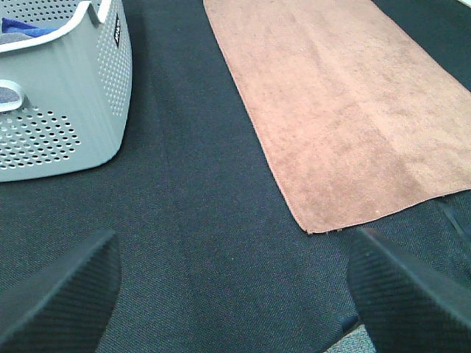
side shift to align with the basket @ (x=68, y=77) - left: 152 millimetres
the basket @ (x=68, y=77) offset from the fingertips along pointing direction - 249 millimetres
